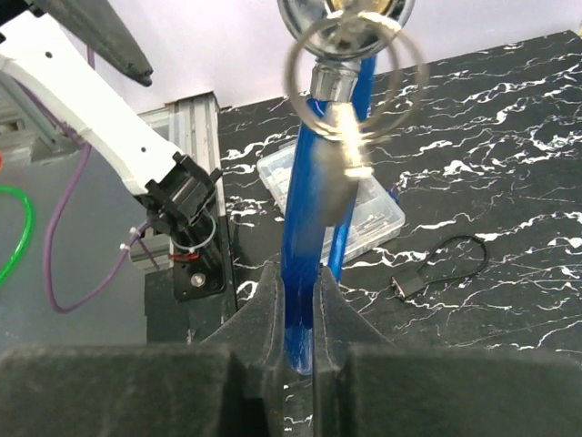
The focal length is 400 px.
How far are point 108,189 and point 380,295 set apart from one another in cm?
47.5

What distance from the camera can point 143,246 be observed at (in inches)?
21.78

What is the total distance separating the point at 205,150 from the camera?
2.259 ft

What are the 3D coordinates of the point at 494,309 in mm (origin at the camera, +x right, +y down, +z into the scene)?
(245, 109, 463)

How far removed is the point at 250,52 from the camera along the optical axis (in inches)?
28.07

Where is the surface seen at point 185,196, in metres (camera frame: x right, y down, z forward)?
(-0.122, -0.026, 0.465)

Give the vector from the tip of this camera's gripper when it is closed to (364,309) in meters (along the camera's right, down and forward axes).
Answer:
(0.094, 0.094, 0.340)

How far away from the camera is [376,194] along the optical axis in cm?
53.3

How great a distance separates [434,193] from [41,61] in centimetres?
49.5

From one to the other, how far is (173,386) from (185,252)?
1.788 ft

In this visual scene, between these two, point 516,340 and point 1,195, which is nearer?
point 516,340

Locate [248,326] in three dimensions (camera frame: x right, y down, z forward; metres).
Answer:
(-0.009, 0.024, 0.087)

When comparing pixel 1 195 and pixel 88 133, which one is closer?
pixel 88 133

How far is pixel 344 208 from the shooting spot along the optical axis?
10.7 cm

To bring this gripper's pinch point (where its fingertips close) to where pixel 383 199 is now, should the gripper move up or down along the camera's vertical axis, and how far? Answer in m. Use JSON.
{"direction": "up", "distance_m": 0.044}

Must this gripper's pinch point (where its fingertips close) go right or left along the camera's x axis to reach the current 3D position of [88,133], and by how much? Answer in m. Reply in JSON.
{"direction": "left", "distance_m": 0.204}

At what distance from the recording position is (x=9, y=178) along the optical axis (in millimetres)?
721

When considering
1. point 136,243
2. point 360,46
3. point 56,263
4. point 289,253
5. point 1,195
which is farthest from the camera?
point 1,195

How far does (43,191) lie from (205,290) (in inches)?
14.90

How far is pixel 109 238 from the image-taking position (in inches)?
24.05

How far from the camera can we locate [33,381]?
3.2 centimetres

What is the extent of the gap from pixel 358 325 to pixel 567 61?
0.828 m

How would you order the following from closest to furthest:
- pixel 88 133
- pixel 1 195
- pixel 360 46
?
pixel 360 46 < pixel 88 133 < pixel 1 195

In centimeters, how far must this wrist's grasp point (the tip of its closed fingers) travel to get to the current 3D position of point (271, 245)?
41.5

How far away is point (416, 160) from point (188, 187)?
0.351 m

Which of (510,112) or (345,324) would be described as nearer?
(345,324)

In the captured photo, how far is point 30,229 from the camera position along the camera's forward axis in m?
0.642
